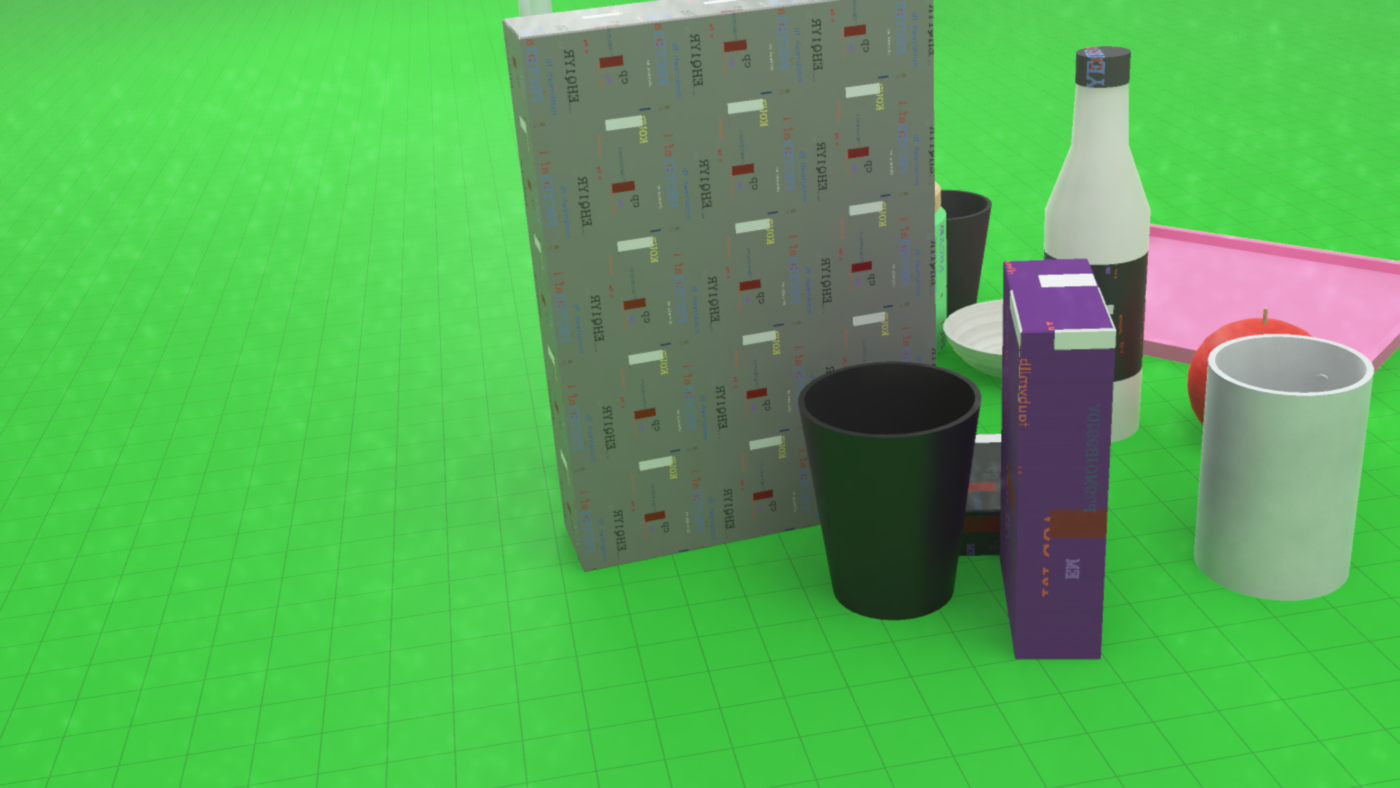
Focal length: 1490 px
Relative to the camera, the point at (874, 284) sits at a depth of 79.1 cm.
In camera coordinates, the cup at (891, 481) has a depth of 70.3 cm.
In terms of distance to the camera, between the point at (940, 274) and the mug at (1281, 465) the larger belongs to the point at (940, 274).
Of the box at (1055, 456) and the point at (997, 89), the one nearer the lens is the box at (1055, 456).
The point at (1316, 423) is at a depth of 69.8 cm.
